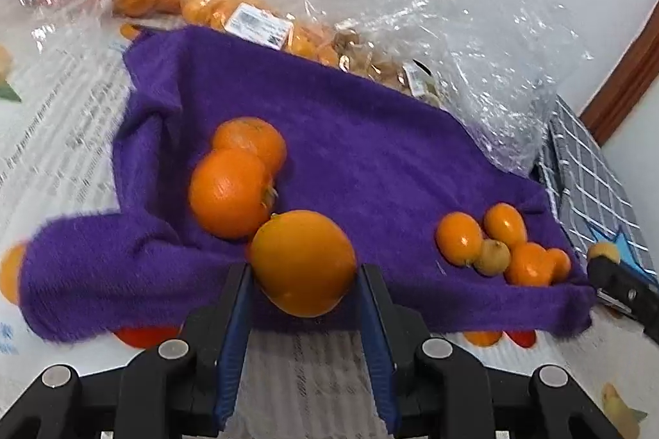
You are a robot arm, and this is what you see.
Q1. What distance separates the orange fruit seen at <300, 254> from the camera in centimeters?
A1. 11.3 cm

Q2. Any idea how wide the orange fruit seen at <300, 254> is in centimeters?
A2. 3.0 cm

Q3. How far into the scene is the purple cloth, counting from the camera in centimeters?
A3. 30.5 cm

